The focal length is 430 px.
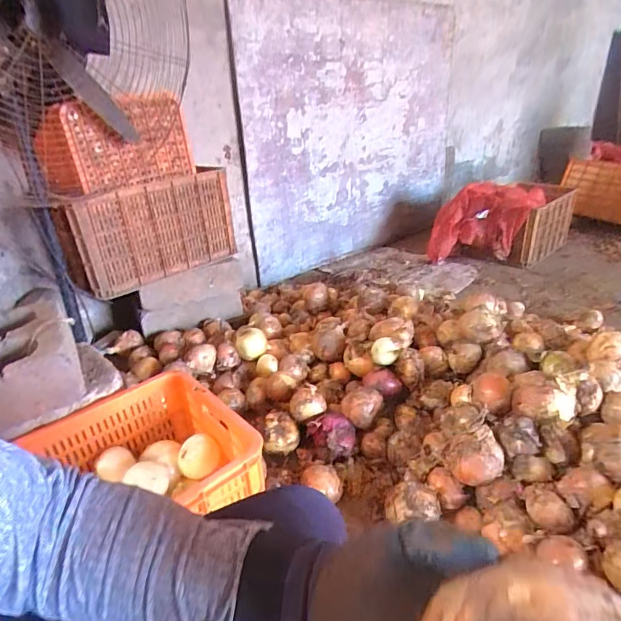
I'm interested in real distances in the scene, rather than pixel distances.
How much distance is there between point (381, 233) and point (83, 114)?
159.0 cm

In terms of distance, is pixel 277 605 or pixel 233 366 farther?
pixel 233 366

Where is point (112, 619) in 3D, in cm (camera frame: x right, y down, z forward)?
(-14.3, 22.4, 31.1)

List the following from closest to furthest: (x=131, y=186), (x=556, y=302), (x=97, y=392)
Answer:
(x=97, y=392) → (x=131, y=186) → (x=556, y=302)

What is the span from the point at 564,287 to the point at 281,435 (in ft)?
4.842

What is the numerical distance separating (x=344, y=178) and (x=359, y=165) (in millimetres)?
132

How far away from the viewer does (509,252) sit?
216.7 centimetres

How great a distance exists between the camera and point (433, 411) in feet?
3.873

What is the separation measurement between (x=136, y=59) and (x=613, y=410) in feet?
4.830

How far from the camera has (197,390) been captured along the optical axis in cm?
93.2

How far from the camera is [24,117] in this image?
37.74 inches

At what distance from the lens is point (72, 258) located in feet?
4.347

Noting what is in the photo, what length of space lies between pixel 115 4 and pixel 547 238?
2.072 m

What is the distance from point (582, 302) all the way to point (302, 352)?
48.08 inches

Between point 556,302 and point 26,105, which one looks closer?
point 26,105

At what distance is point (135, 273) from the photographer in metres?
1.310

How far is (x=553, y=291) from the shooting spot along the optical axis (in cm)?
188.1

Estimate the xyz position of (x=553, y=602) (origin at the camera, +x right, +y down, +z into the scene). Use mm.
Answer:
(107, 128, 189)

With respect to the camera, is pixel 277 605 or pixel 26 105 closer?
pixel 277 605

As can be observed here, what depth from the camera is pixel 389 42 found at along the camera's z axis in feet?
5.960

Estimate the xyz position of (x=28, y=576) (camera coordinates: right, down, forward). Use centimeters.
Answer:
(-19.8, 18.6, 30.1)

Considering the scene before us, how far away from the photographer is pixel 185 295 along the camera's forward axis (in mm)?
1485

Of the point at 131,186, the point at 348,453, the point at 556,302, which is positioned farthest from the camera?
the point at 556,302
